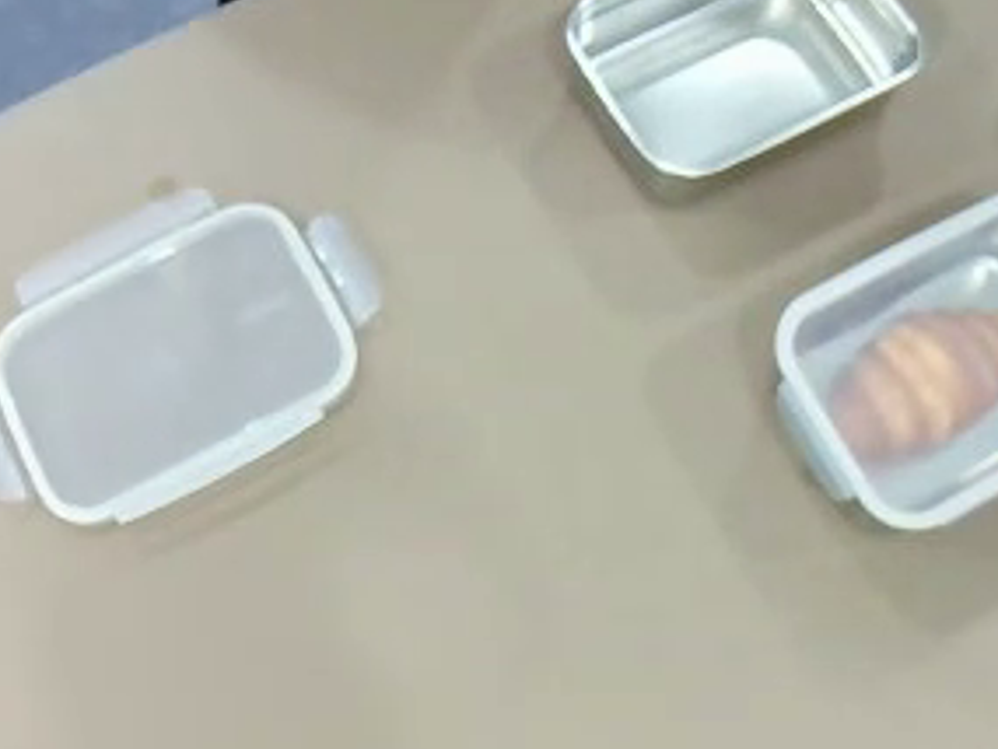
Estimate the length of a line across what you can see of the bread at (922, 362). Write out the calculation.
Real size ≈ 6.6 cm
Edges: (889, 329), (978, 418)
Size in the image = sqrt((978 - 889)^2 + (418 - 329)^2) = 126 px
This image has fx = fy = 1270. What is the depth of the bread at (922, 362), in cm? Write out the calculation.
Depth = focal length * real size / size in the image = 1270 * 6.6 / 126 = 66.5 cm
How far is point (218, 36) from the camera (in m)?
0.713
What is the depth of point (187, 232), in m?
0.672
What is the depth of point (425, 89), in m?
0.709
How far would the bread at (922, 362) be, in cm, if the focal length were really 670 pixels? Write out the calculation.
Depth = focal length * real size / size in the image = 670 * 6.6 / 126 = 35.1 cm
